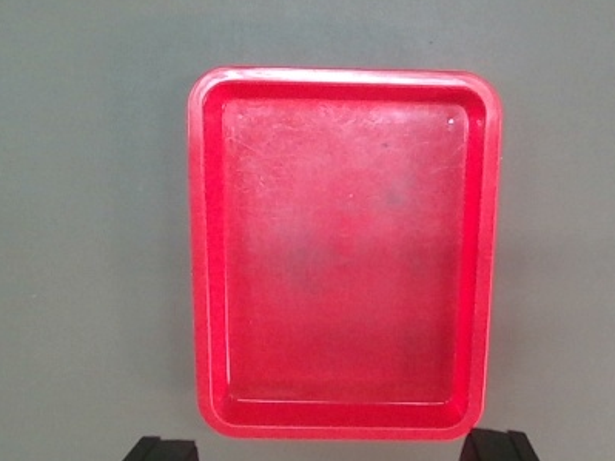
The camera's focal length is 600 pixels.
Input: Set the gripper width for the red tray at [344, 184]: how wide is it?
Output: 261 millimetres
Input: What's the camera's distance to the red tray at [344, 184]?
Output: 538 millimetres
